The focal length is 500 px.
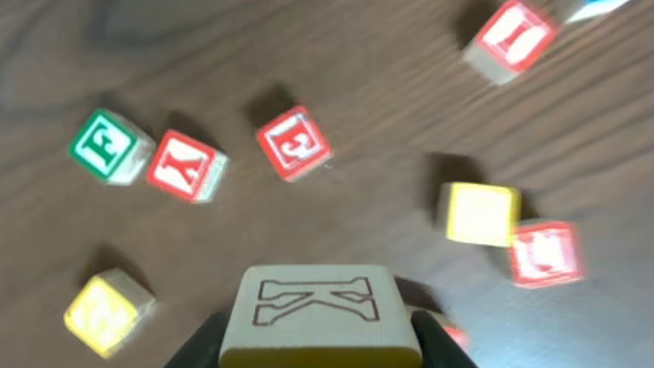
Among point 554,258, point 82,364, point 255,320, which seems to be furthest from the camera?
point 82,364

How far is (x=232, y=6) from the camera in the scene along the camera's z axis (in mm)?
303

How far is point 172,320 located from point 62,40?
0.19 metres

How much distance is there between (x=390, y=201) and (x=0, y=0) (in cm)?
27.5

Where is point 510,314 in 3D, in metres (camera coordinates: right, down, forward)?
(0.106, 0.075, 0.295)

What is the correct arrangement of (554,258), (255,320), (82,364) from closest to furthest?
(255,320) → (554,258) → (82,364)

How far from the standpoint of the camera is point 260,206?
29.9cm

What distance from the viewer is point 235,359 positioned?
2.88 inches

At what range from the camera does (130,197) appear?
0.984ft

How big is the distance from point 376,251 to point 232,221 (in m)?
0.09

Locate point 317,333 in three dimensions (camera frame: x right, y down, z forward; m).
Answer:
(-0.001, 0.022, 0.077)

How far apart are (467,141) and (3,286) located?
0.961 feet

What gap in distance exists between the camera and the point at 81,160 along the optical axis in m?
0.27

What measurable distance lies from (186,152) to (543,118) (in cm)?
20.7

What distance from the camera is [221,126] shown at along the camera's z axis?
30.1 cm

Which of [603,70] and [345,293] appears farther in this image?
[603,70]

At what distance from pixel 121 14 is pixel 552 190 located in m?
0.28

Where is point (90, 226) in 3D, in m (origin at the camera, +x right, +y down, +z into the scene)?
(-0.143, 0.026, 0.300)

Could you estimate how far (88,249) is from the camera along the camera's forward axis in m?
0.30

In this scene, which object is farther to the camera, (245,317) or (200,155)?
(200,155)

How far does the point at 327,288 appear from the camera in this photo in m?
0.09

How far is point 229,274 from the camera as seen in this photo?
298 millimetres
